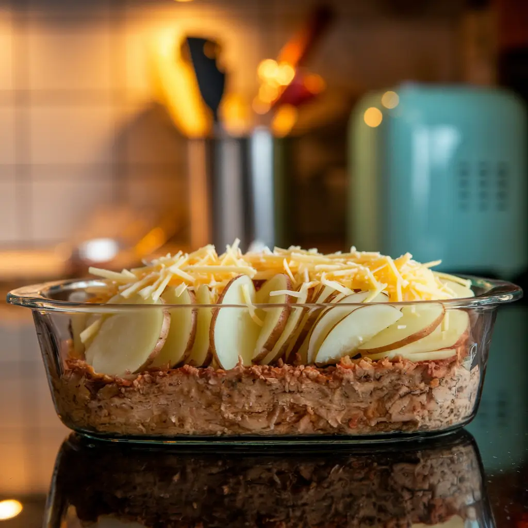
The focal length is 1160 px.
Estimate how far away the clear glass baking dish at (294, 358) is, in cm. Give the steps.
Opposite edges: (6, 297), (521, 294)
True span ≈ 34.5 cm
Span in the image = √((521 − 6)² + (297 − 294)²) = 515 px
Depth = focal length × true span / span in the image = 1160 × 34.5 / 515 = 77.7 cm
